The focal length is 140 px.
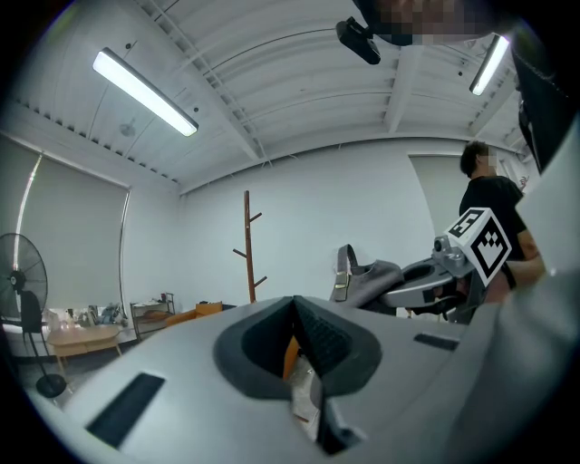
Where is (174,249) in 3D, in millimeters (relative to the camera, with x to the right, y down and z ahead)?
(-2339, 356, 2235)

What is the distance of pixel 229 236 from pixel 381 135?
2.664 metres

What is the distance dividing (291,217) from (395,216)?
4.267 feet

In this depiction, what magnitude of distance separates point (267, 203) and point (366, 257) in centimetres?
146.0

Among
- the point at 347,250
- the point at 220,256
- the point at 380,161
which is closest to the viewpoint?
the point at 347,250

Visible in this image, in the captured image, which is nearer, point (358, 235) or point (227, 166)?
point (358, 235)

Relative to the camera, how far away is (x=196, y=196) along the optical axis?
2414 millimetres

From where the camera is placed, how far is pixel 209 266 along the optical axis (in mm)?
2001

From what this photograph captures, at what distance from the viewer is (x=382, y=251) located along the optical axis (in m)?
1.383

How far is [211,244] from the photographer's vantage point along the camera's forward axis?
81.34 inches

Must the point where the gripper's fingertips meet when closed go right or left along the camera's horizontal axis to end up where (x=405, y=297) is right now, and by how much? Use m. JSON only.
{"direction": "right", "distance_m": 0.134}

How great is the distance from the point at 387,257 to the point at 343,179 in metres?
1.108

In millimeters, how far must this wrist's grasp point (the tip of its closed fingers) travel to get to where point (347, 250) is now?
156

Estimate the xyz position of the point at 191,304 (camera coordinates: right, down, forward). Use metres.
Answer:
(-1.806, 1.310, 1.984)

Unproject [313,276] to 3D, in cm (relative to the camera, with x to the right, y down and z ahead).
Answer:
(25.6, 53.0, 155.2)

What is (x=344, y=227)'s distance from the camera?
5.100ft

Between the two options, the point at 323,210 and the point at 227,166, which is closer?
the point at 323,210

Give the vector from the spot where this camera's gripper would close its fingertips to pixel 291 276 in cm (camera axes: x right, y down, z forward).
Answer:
(-0.8, 49.7, 151.2)

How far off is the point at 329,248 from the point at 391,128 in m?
1.799

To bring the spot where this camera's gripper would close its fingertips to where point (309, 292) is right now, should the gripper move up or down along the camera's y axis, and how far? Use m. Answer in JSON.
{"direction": "down", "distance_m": 0.661}

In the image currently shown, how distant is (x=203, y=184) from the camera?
7.302 feet

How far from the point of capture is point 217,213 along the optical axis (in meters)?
2.151

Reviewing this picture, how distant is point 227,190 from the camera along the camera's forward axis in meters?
2.180

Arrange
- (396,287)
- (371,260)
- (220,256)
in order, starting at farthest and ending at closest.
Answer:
(220,256), (371,260), (396,287)

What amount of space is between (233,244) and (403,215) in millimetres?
2328

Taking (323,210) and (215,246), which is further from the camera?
(215,246)

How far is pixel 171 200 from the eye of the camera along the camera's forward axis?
2285 mm
